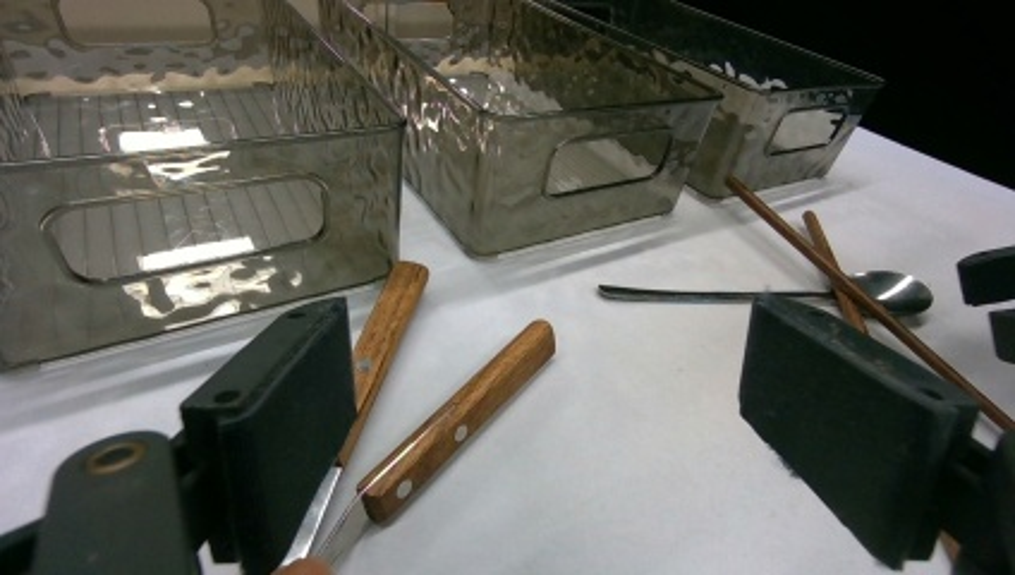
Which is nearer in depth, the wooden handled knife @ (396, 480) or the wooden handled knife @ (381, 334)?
wooden handled knife @ (396, 480)
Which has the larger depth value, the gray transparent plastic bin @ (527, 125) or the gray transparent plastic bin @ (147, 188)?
gray transparent plastic bin @ (527, 125)
